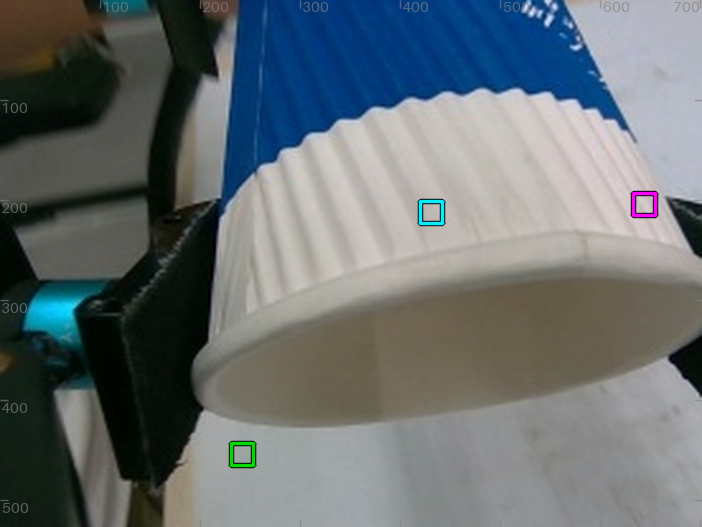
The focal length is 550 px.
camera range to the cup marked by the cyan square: 0.06 metres
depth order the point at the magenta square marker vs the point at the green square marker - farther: the point at the green square marker
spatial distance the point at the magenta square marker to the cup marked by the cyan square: 0.03 metres
